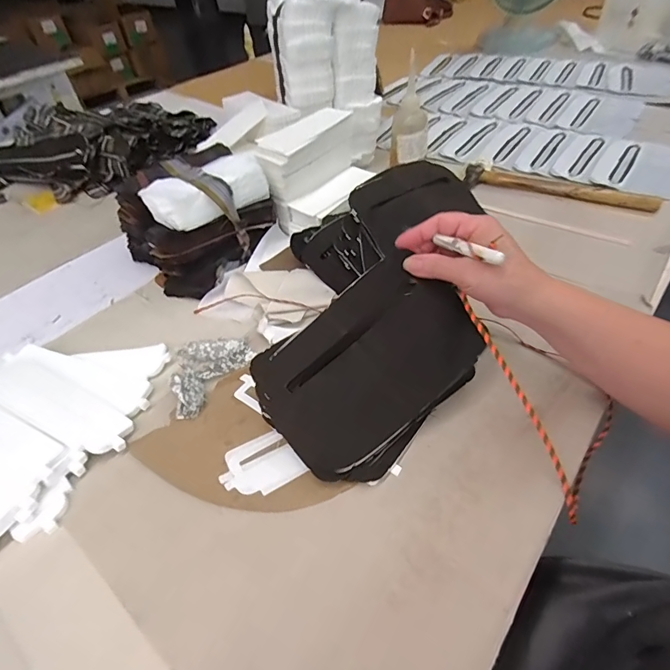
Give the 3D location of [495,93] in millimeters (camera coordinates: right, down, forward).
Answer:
(373, -558, 988)

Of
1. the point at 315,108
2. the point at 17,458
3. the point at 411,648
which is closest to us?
the point at 411,648

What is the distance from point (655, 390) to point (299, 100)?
0.64 meters

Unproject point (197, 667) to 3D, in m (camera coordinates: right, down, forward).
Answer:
(-0.091, 0.220, 0.280)

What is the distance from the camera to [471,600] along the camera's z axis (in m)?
0.28

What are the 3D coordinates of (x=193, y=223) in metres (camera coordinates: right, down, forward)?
(-0.176, -0.139, 0.539)

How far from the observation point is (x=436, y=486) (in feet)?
1.15

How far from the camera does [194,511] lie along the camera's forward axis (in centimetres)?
35.8

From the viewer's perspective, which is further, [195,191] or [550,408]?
[195,191]

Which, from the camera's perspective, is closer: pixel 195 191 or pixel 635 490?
pixel 195 191

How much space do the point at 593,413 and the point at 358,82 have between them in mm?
609

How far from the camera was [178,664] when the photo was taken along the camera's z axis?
28.2 cm

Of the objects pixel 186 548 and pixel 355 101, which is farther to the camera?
pixel 355 101

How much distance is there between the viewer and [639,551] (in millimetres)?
1114

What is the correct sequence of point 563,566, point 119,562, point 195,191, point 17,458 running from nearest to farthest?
point 119,562 < point 17,458 < point 563,566 < point 195,191

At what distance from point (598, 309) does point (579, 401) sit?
0.10 meters

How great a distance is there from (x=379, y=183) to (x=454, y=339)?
0.25 meters

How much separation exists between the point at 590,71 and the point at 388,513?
1.21 m

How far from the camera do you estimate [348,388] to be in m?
0.38

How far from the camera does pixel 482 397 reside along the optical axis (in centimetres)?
39.9

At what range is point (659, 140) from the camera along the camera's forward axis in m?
0.72

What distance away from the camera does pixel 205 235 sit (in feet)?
1.84

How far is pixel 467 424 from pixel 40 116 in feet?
3.65
